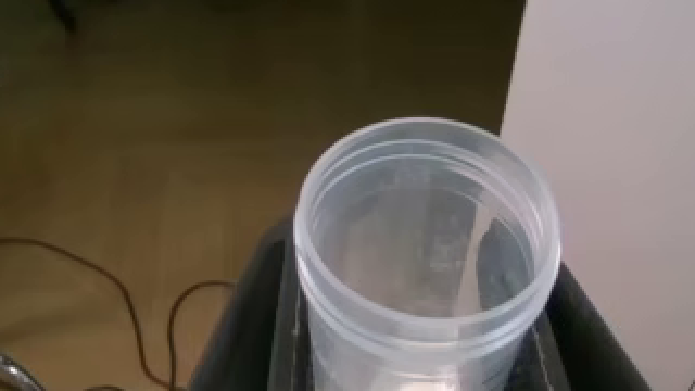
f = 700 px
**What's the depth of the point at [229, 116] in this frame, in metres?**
2.200 metres

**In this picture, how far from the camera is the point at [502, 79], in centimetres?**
238.2 centimetres

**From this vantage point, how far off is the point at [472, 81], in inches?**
93.4 inches

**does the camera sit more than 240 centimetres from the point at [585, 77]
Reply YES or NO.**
NO

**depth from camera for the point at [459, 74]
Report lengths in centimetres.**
241.0 centimetres

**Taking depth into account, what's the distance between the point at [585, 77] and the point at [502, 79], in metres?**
1.460 metres

